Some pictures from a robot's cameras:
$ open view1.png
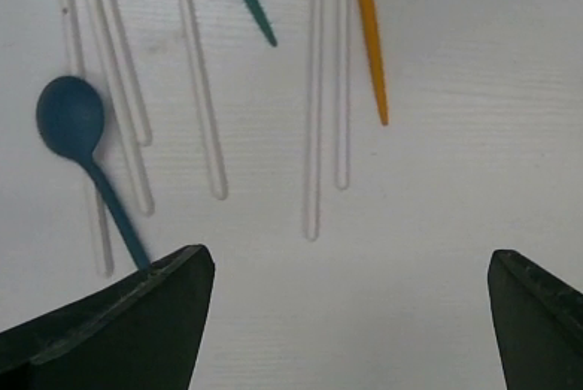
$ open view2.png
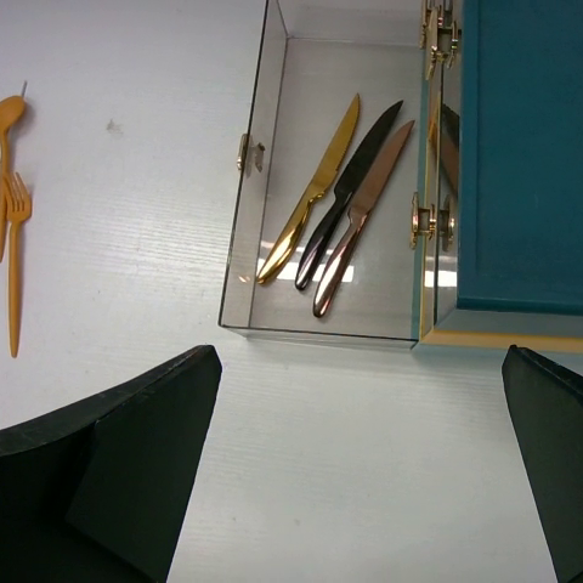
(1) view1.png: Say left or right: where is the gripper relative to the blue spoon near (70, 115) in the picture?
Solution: right
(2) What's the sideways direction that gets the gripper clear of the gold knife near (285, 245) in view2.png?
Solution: right
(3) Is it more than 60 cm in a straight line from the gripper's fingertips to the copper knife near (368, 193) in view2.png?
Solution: no
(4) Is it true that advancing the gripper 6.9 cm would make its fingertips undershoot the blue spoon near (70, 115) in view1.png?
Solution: yes
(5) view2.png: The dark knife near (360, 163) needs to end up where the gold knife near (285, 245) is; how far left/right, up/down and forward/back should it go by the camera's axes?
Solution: left 7.1 cm / down 8.2 cm / back 1.6 cm
